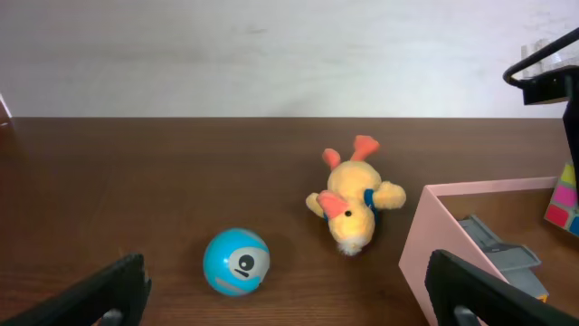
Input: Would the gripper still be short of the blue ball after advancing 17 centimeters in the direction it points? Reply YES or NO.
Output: NO.
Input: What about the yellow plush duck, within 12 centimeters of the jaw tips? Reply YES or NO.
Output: NO.
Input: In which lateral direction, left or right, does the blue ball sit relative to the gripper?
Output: left
